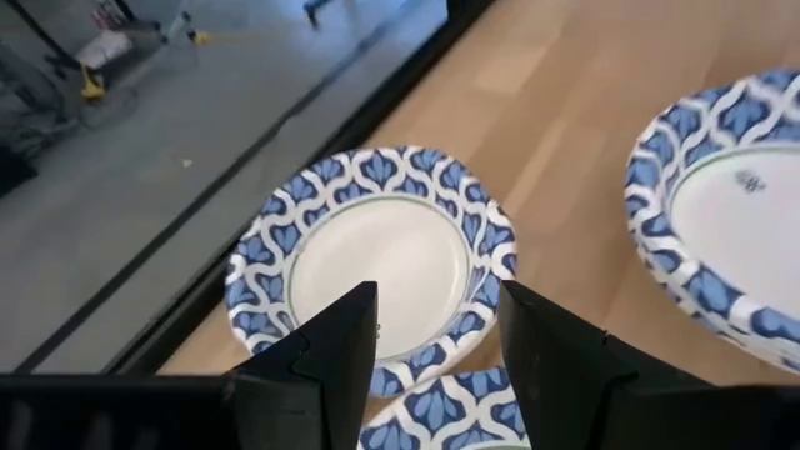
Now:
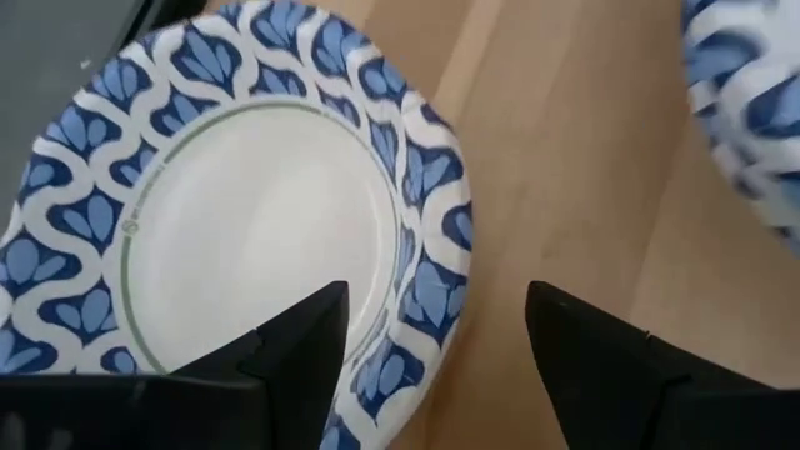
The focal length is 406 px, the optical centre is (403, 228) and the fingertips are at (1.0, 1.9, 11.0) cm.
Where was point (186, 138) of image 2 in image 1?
[347, 207]
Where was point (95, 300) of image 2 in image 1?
[276, 282]
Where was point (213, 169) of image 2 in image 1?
[358, 227]
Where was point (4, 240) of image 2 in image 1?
[249, 234]
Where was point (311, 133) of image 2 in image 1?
[423, 218]
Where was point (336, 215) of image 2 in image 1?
[431, 263]
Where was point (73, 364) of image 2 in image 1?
[265, 310]
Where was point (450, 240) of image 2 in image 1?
[505, 267]
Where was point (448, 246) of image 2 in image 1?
[504, 270]
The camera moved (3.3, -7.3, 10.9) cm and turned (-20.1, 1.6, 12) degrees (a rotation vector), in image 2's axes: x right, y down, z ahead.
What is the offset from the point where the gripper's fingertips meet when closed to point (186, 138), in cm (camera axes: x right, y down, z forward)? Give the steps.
Match in image 1: (347, 207)
Lens distortion: small
Corrected for the turn = (347, 207) rotated by (20.1, -1.6, -12) degrees = (311, 71)
Disparity in x = 311 - 186 = 125 px
Pixels from centre = 311 - 403 = -92 px
Depth = (focal length * move right - pixels from centre * move ahead) / disparity = (406 * 3.3 - (-92) * 10.9) / 125 = (1339.8 - (-1002.8)) / 125 = 2342.6 / 125 = 18.7 cm
Right of the camera = (x - centre x) * depth / focal length = (186 - 403) * 18.7 / 406 = -10.0 cm
Down from the camera = (y - centre y) * depth / focal length = (138 - 228) * 18.7 / 406 = -4.1 cm
From the fingertips = (right, down, depth) - fingertips = (-10.0, -4.1, 18.7) - (1.0, 1.9, 11.0) = (-11.0, -6.0, 7.7) cm
Between the fingers? no
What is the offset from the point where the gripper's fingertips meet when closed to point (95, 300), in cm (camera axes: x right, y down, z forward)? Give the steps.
Match in image 1: (276, 282)
Lens distortion: small
Corrected for the turn = (276, 282) rotated by (20.1, -1.6, -12) degrees = (262, 166)
Disparity in x = 262 - 95 = 167 px
Pixels from centre = 262 - 403 = -141 px
Depth = (focal length * move right - pixels from centre * move ahead) / disparity = (406 * 3.3 - (-141) * 10.9) / 167 = (1339.8 - (-1536.9)) / 167 = 2876.7 / 167 = 17.2 cm
Right of the camera ~ -13.2 cm
Down from the camera ~ 3.1 cm
From the fingertips = (right, down, depth) - fingertips = (-13.2, 3.1, 17.2) - (1.0, 1.9, 11.0) = (-14.2, 1.2, 6.2) cm
Between the fingers? no
